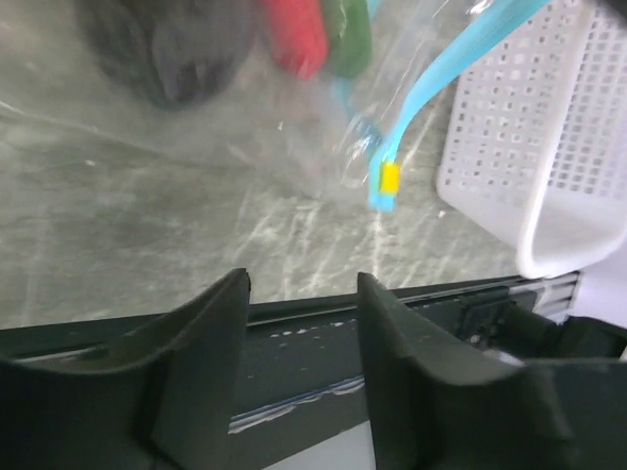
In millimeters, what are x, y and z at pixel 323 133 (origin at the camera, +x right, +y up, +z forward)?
(6, 66, 271)

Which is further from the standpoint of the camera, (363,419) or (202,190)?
(363,419)

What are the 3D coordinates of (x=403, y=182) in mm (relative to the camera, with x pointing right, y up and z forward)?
(74, 43, 338)

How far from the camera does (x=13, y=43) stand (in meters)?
0.162

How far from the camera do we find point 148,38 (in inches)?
7.50

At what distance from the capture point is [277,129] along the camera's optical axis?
0.249 m

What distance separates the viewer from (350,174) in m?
0.298

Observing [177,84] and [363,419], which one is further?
[363,419]

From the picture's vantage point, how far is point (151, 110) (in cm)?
20.1

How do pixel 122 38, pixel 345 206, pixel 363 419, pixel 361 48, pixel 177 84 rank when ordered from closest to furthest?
pixel 122 38, pixel 177 84, pixel 361 48, pixel 345 206, pixel 363 419

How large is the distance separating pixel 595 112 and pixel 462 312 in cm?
25.5

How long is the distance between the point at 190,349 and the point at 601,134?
488 millimetres

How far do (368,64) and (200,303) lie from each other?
225 mm

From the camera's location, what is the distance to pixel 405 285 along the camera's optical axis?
0.385 meters

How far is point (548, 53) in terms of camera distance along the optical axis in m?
0.247

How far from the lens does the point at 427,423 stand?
0.068 m

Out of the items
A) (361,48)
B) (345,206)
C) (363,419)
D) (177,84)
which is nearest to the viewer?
(177,84)

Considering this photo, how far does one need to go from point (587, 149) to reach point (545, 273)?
22.0 centimetres

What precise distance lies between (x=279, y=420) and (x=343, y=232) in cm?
15.3

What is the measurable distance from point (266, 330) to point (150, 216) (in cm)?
11.9

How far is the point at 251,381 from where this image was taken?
0.296m

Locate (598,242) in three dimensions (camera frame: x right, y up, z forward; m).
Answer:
(0.276, -0.008, 0.396)

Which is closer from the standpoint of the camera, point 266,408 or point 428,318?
point 266,408
